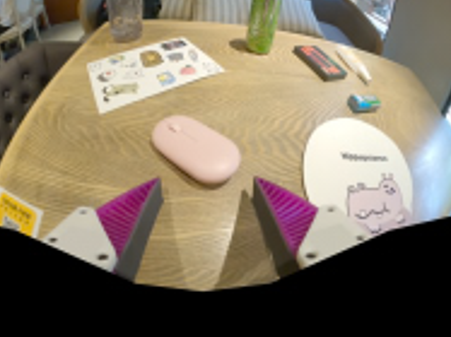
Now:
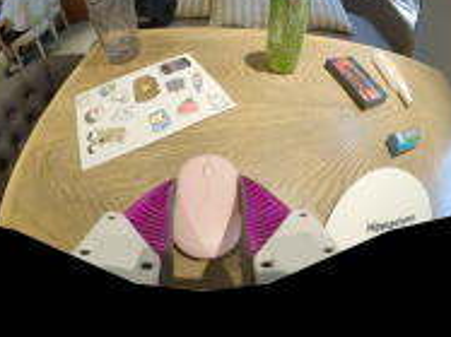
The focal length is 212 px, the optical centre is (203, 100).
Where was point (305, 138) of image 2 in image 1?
[279, 93]
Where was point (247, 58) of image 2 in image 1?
[230, 43]
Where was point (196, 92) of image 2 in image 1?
[193, 62]
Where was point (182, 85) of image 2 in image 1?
[181, 57]
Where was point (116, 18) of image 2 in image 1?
[128, 4]
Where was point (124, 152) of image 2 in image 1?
[138, 99]
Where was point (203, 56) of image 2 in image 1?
[196, 40]
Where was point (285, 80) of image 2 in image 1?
[262, 58]
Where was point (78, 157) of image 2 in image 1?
[94, 105]
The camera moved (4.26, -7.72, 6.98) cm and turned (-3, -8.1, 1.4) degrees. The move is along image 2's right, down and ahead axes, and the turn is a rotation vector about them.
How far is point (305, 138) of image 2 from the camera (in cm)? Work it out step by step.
Match in image 1: (279, 93)
Lens distortion: too large to triangulate
Estimated depth: about 23.1 cm
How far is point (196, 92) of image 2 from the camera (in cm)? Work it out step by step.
Match in image 1: (193, 62)
Lens distortion: small
Without the rotation = (193, 62) rotated by (3, 8.1, -1.4) degrees = (222, 50)
Parallax in y = 50 - 92 = -42 px
Pixels from centre = 50 - 100 = -50 px
Depth = (focal length * move down - pixels from centre * move ahead) / parallax = (212 * (-7.72) - (-50) * 6.98) / (-42) = (-1636.64 - (-349)) / (-42) = -1287.64 / (-42) = 30.7 cm
